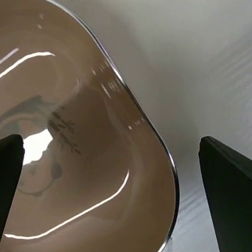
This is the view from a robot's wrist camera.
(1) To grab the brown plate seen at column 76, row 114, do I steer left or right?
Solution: The brown plate seen at column 76, row 114? left.
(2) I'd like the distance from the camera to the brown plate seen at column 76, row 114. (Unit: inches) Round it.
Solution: Maybe 7 inches.
